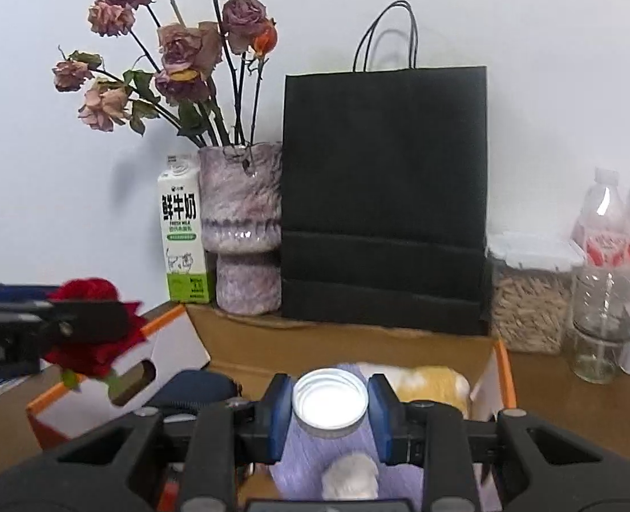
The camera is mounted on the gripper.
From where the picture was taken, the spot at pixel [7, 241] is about 109.6 centimeters away.
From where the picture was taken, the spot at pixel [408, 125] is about 45.3 centimeters away.
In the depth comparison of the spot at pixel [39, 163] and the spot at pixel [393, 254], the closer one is the spot at pixel [393, 254].
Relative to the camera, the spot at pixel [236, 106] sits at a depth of 50.8 centimeters.
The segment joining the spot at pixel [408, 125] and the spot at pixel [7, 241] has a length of 126.6 centimeters.
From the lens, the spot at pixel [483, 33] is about 47.8 centimeters away.
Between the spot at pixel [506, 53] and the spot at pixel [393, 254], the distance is 31.1 centimeters.
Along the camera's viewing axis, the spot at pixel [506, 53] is 47.3 centimeters out.
